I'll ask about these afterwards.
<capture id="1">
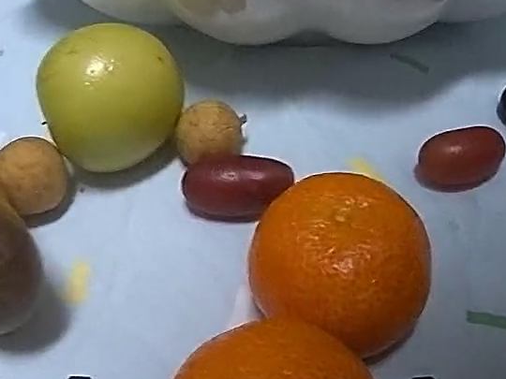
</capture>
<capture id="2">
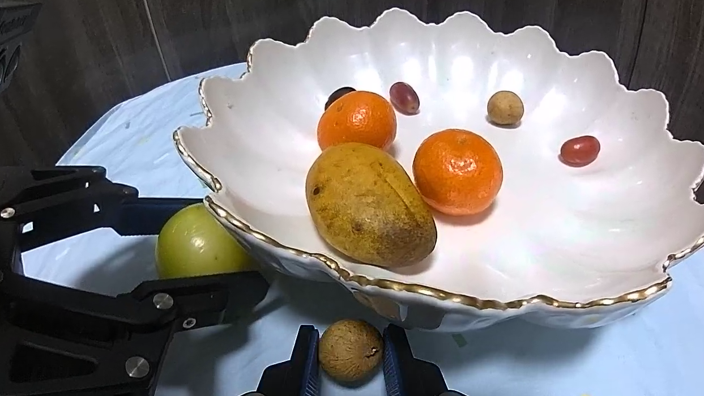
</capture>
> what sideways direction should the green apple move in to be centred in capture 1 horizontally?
right
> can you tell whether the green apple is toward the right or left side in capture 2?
left
